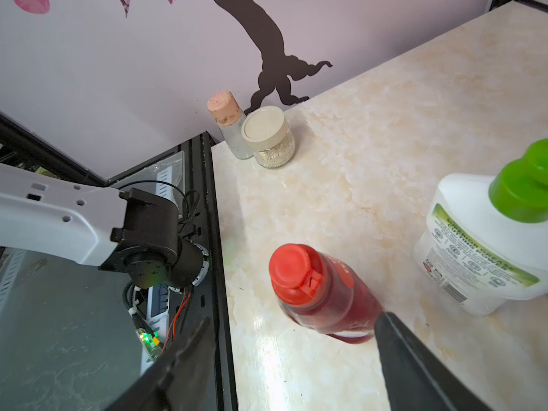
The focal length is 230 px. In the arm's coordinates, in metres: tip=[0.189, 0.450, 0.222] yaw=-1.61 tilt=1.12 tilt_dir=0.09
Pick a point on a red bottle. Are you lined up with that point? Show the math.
Red bottle: pixel (327, 298)
Going straight down, the gripper lands at: (344, 361)
Gap right in the picture ≈ 0.010 m, ignoring height (the point only appears left of the landing spot because of the viewpoint)
Gap up in the picture ≈ 0.017 m
Picture right, in the arm's axes = (cos(yaw), sin(yaw)) = (cos(-1.61), sin(-1.61)) = (-0.039, -0.999)
Picture up, in the arm's axes = (-sin(yaw), cos(yaw)) = (0.999, -0.039)
Move = gap right × picture right + gap up × picture up = 0.010 × (-0.039, -0.999) + 0.017 × (0.999, -0.039) = (0.017, -0.011) m
Target = tip + move = (0.189, 0.450) + (0.017, -0.011) = (0.206, 0.439) m
Distance to move = √(0.017² + (-0.011)²) = 0.02025 m
Lined up (within 0.02 m)? 0.02025 ≥ 0.02, so no
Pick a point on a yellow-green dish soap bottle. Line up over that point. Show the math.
Yellow-green dish soap bottle: pixel (498, 249)
Going straight down, the gripper lands at: (344, 361)
Gap right in the picture ≈ 0.118 m
Gap up in the picture ≈ 0.049 m
Picture right, in the arm's axes = (cos(yaw), sin(yaw)) = (cos(-1.61), sin(-1.61)) = (-0.039, -0.999)
Picture up, in the arm's axes = (-sin(yaw), cos(yaw)) = (0.999, -0.039)
Move = gap right × picture right + gap up × picture up = 0.118 × (-0.039, -0.999) + 0.049 × (0.999, -0.039) = (0.044, -0.120) m
Target = tip + move = (0.189, 0.450) + (0.044, -0.120) = (0.233, 0.330) m
Distance to move = √(0.044² + (-0.120)²) = 0.128 m
Lined up before the move (within 0.02 m)? 0.128 ≥ 0.02, so no
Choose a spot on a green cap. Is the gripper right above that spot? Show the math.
Green cap: pixel (532, 187)
Going straight down, the gripper lands at: (344, 361)
Gap right in the picture ≈ 0.121 m
Gap up in the picture ≈ 0.058 m
Picture right, in the arm's axes = (cos(yaw), sin(yaw)) = (cos(-1.61), sin(-1.61)) = (-0.039, -0.999)
Picture up, in the arm's axes = (-sin(yaw), cos(yaw)) = (0.999, -0.039)
Move = gap right × picture right + gap up × picture up = 0.121 × (-0.039, -0.999) + 0.058 × (0.999, -0.039) = (0.053, -0.123) m
Target = tip + move = (0.189, 0.450) + (0.053, -0.123) = (0.242, 0.327) m
Distance to move = √(0.053² + (-0.123)²) = 0.134 m
Lined up (within 0.02 m)? 0.134 ≥ 0.02, so no
